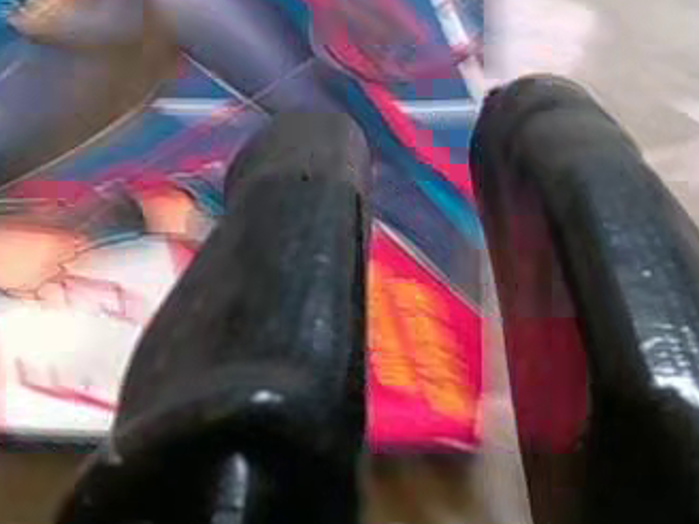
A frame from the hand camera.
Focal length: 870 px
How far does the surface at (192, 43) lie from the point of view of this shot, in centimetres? The camera is 19.3 cm from the surface at (192, 43).
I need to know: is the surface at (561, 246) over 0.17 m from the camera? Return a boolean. False
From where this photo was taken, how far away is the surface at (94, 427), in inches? Somewhere near 6.5 in.
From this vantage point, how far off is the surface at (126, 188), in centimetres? It's roughly 18.1 cm from the lens.
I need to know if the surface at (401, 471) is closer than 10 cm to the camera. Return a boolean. False
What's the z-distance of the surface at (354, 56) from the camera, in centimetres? The depth is 19.0 cm.
